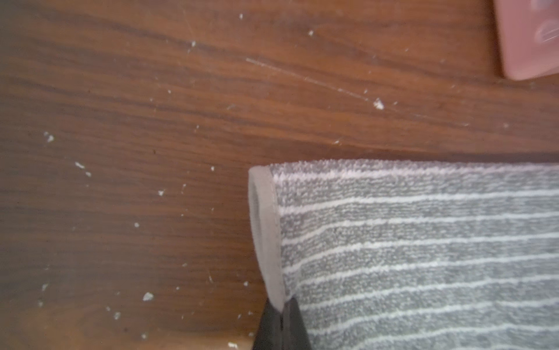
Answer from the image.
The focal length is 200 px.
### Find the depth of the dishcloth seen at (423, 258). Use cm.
10.4 centimetres

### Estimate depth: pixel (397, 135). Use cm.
10.9 centimetres

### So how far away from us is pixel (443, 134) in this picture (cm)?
11.1 centimetres

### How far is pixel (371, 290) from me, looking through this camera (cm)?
10.2 centimetres

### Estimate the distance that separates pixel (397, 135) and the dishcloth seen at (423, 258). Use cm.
6.3 centimetres

